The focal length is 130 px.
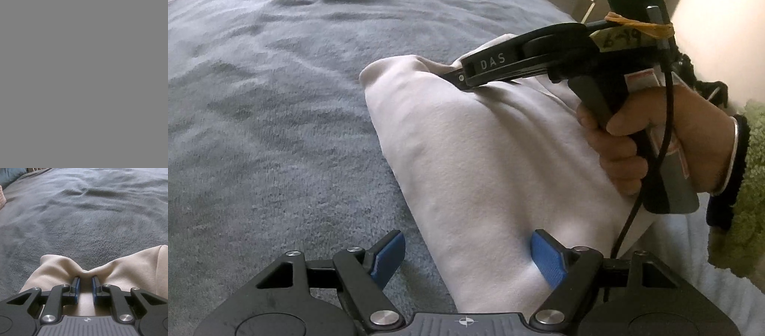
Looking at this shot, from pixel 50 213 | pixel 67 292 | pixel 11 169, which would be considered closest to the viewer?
pixel 67 292

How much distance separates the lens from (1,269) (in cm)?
22.8

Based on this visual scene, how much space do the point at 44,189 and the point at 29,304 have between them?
50.2 cm

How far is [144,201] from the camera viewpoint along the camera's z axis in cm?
29.0

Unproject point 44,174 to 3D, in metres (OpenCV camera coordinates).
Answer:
(-0.255, -0.486, 0.701)

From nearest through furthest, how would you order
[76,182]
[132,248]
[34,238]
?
[132,248], [34,238], [76,182]

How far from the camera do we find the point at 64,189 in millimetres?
421

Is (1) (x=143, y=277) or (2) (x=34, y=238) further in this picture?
(2) (x=34, y=238)

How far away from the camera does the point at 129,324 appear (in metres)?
0.055

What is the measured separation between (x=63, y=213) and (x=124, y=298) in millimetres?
277

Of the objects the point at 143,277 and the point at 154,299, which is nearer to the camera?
the point at 154,299

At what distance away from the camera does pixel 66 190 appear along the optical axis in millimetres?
403

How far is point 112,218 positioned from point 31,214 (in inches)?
8.93

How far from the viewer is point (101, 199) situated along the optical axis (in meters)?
0.325

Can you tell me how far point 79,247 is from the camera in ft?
0.746

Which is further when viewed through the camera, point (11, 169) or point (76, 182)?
point (11, 169)

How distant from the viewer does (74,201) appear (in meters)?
0.345

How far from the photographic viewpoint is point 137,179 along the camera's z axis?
0.396 meters

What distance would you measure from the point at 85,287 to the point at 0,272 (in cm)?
18.9

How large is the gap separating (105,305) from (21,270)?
0.179m

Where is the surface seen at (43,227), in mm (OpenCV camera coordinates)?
(-94, -57, 290)

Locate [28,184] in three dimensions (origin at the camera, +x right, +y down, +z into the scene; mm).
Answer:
(-307, -369, 610)

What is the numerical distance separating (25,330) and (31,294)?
3.5 cm
